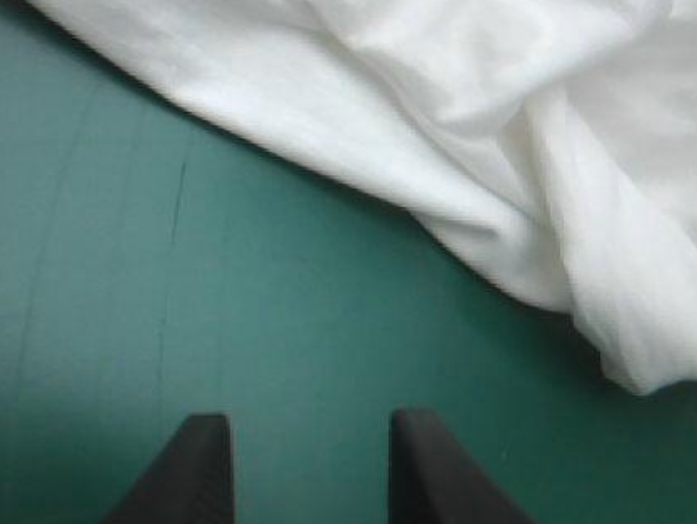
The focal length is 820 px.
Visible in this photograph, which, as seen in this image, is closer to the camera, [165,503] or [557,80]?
[165,503]

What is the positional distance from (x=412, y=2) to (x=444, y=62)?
0.018 m

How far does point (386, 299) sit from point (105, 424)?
85 mm

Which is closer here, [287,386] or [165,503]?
[165,503]

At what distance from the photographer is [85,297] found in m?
0.207

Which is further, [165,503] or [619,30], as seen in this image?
[619,30]

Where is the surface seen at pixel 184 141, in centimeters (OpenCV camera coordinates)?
(-4.5, -3.3, 22.5)

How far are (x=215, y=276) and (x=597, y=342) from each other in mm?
109

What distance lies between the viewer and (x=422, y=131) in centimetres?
24.0

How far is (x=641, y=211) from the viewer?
245 mm

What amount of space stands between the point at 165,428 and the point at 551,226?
11.9cm

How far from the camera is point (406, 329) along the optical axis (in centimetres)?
24.1

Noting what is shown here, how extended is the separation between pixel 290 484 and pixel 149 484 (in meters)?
0.130

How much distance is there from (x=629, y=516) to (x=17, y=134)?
208 millimetres

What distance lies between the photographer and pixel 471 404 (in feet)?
0.800

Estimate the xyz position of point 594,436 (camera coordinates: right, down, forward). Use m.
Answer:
(0.075, 0.053, 0.258)

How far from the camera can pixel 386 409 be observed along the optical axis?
0.767ft

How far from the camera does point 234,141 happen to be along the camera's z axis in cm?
23.1

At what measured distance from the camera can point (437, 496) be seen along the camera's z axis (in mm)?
92

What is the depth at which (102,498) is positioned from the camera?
0.660 feet

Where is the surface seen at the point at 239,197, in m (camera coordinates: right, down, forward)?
(-0.030, -0.018, 0.228)
